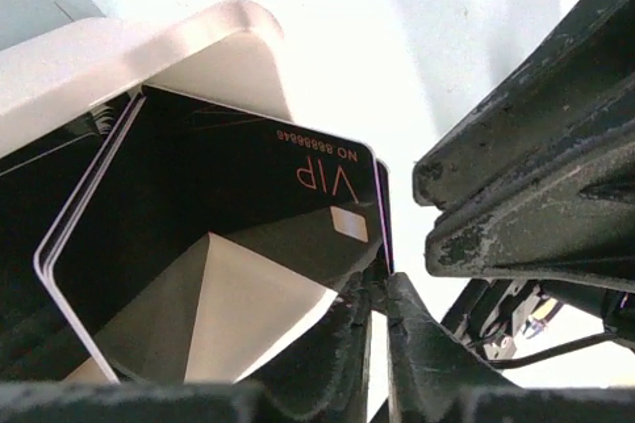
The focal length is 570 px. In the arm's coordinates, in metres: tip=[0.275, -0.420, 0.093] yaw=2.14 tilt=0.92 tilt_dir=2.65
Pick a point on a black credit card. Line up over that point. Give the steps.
Black credit card: pixel (205, 172)
Spot straight below the gripper: (316, 252)
Offset right in the picture ≈ -0.014 m
Offset up in the picture ≈ 0.021 m
Picture right, in the arm's axes = (cos(yaw), sin(yaw)) = (cos(2.14), sin(2.14)) = (-0.539, 0.842)
Picture up, in the arm's axes = (-sin(yaw), cos(yaw)) = (-0.842, -0.539)
Move = offset right * picture right + offset up * picture up = -0.014 * (-0.539, 0.842) + 0.021 * (-0.842, -0.539) = (-0.010, -0.023) m
Goal = tip + move = (0.275, -0.420) + (-0.010, -0.023) = (0.265, -0.443) m
Distance to move = sqrt((-0.010)^2 + (-0.023)^2) = 0.025 m
Lined up before the move (within 0.02 m)? 0.025 >= 0.02, so no
